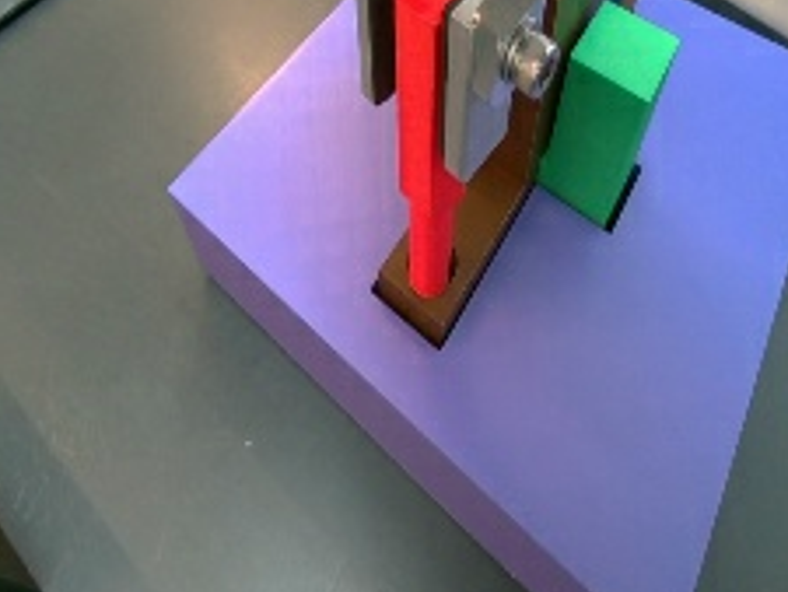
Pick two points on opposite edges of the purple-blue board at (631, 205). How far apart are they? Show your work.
Actual span ≈ 24.0 cm
Endpoints: (391, 451), (783, 50)
Span in the image = sqrt((783 - 391)^2 + (451 - 50)^2) = 561 px
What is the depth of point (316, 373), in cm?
24.5
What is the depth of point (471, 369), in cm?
20.1
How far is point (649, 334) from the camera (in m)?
0.205
